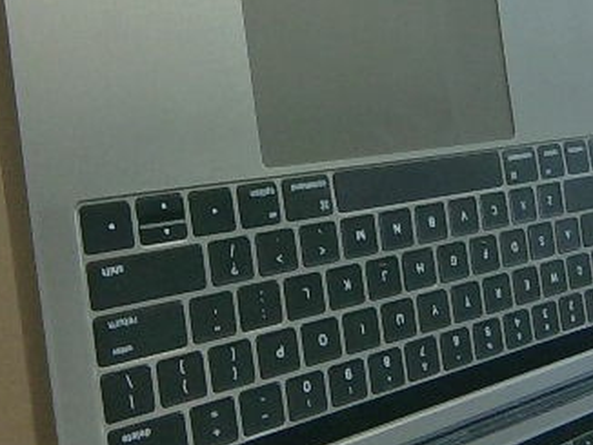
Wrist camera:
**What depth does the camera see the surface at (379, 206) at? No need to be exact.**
approximately 35 centimetres

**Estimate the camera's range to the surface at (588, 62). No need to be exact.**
approximately 42 centimetres

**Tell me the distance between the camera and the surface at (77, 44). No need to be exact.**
approximately 29 centimetres

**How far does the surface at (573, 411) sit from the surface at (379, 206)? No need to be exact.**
approximately 15 centimetres

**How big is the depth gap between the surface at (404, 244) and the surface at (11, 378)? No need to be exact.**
approximately 7 centimetres

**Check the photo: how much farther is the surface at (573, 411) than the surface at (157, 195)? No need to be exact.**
approximately 10 centimetres

